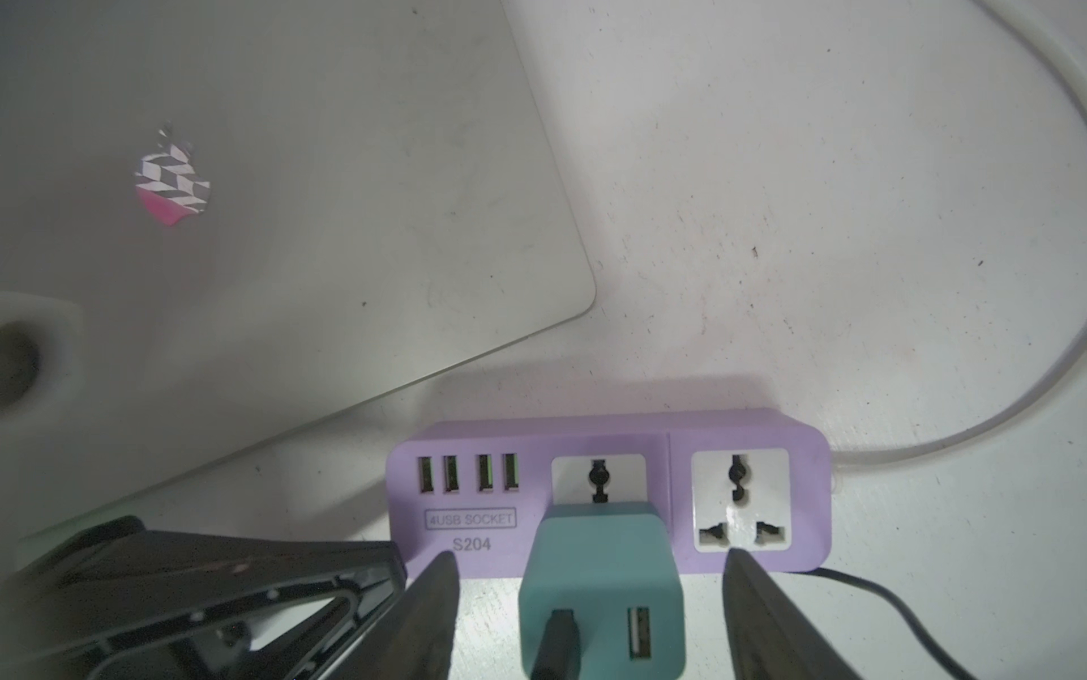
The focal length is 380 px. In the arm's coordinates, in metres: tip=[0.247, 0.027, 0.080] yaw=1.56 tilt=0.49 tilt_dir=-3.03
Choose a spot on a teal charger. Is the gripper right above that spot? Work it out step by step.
Teal charger: at (599, 574)
Where the gripper would land: (560, 566)
Offset right in the picture ≈ 0.010 m
Offset up in the picture ≈ -0.001 m
Picture right, in the arm's axes = (cos(yaw), sin(yaw)) = (cos(1.56), sin(1.56)) = (0.011, 1.000)
Picture up, in the arm's axes = (-sin(yaw), cos(yaw)) = (-1.000, 0.011)
Move = offset right × picture right + offset up × picture up = 0.010 × (0.011, 1.000) + (-0.001) × (-1.000, 0.011) = (0.001, 0.010) m
New position = tip + move = (0.247, 0.027) + (0.001, 0.010) = (0.248, 0.037) m
Length of the move = √(0.001² + 0.010²) = 0.010 m
Lined up (within 0.02 m)? 0.010 < 0.02, so yes
